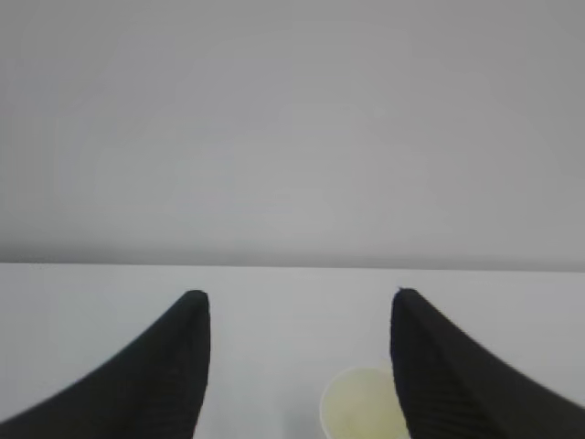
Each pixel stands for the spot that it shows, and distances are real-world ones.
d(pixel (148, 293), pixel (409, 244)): 12.8 inches.
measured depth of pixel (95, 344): 16.8 inches.
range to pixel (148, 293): 19.2 inches.
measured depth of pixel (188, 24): 16.0 inches.
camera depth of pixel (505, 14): 16.4 inches.
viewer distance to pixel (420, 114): 18.7 inches.
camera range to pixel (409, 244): 23.1 inches.
